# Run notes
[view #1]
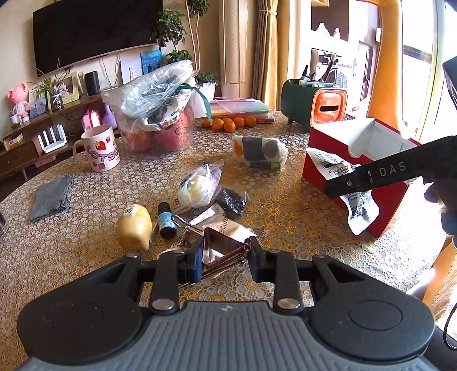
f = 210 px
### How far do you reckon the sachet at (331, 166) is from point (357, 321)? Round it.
20 cm

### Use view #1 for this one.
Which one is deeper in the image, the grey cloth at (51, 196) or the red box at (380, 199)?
The grey cloth

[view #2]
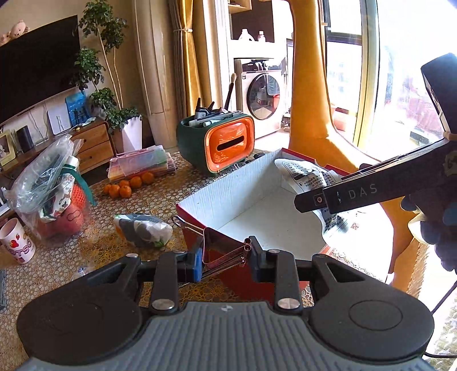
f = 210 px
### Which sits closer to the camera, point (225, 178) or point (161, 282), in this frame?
Point (161, 282)

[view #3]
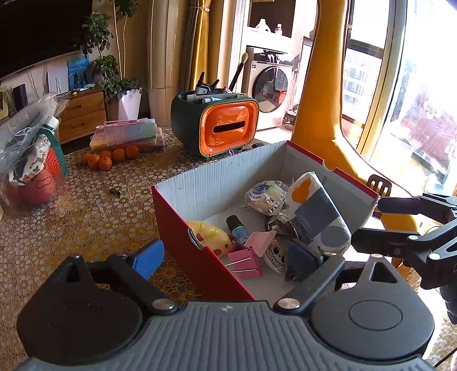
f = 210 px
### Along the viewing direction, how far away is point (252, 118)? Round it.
54 cm

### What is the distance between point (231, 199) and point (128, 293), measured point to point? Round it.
32 cm

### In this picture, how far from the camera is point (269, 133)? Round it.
208 cm

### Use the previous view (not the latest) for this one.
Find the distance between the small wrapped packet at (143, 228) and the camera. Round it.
34 cm

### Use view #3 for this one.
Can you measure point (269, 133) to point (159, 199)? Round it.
199 cm

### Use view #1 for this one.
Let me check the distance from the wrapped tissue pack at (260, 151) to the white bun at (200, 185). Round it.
16 cm

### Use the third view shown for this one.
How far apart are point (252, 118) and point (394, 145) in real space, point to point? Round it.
181 cm

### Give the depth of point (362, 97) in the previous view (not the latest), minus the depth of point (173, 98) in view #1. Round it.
41 cm

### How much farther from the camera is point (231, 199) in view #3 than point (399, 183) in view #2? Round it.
29 cm

